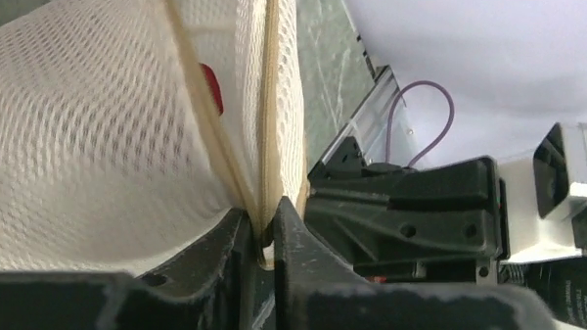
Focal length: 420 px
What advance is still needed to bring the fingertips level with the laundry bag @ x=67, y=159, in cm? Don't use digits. one centimetre
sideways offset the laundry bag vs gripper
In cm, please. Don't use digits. seven centimetres left
